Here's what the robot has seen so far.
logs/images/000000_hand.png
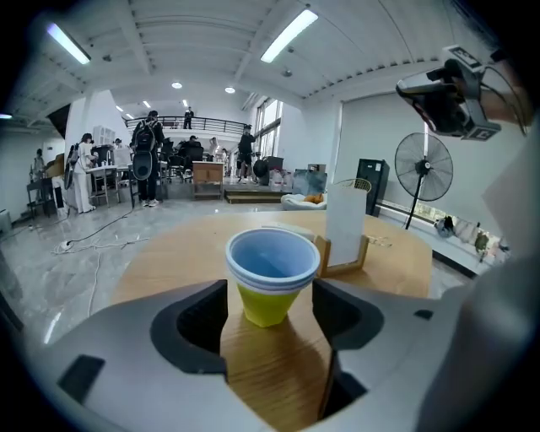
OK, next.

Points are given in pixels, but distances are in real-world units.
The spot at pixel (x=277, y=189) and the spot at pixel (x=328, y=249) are 3.22m apart.
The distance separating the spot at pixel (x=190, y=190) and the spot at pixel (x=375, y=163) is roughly 3.44m.
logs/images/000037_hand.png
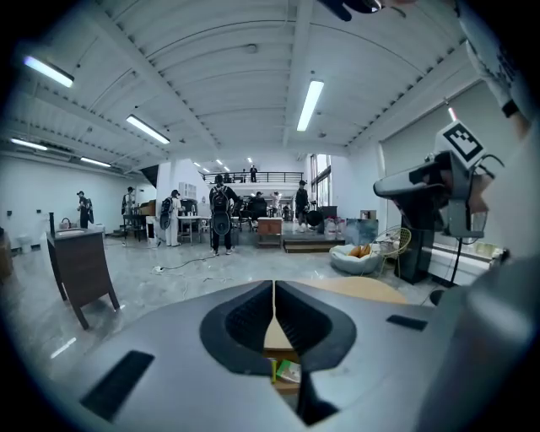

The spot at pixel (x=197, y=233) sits 3.48m from the camera.
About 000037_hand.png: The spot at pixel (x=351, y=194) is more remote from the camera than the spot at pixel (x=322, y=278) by 1.71m.
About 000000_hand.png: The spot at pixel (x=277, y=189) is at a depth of 3.30m.
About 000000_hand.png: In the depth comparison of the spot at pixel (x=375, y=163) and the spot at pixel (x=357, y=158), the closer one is the spot at pixel (x=375, y=163).
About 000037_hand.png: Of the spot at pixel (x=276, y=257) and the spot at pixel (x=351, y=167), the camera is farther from the spot at pixel (x=351, y=167).
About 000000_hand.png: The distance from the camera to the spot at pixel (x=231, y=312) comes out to 0.12m.
